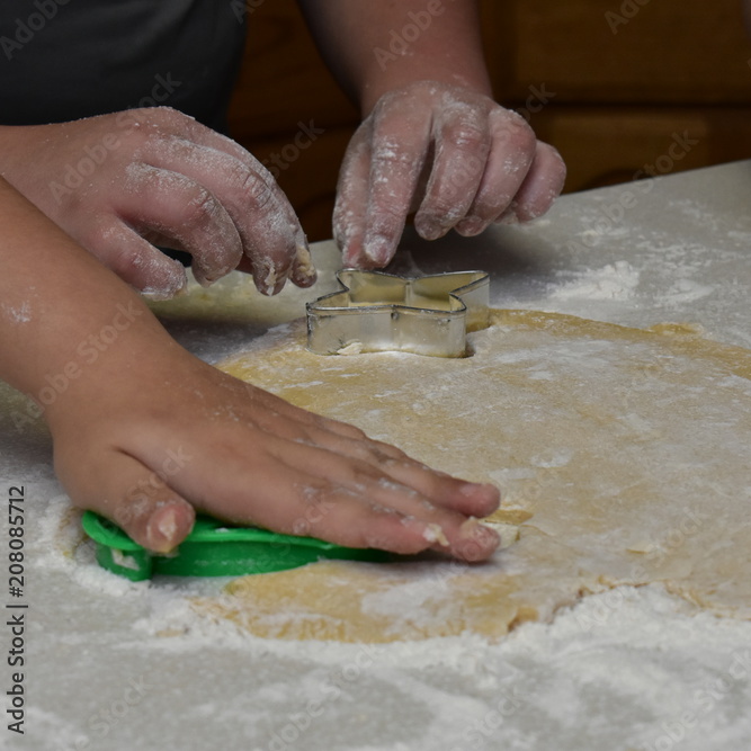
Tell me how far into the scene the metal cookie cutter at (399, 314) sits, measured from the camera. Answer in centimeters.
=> 71.9 centimeters
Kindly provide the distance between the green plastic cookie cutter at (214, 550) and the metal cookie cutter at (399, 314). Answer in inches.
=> 7.5 inches
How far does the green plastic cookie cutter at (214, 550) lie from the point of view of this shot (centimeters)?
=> 55.2 centimeters
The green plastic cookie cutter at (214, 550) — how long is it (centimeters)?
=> 9.3 centimeters
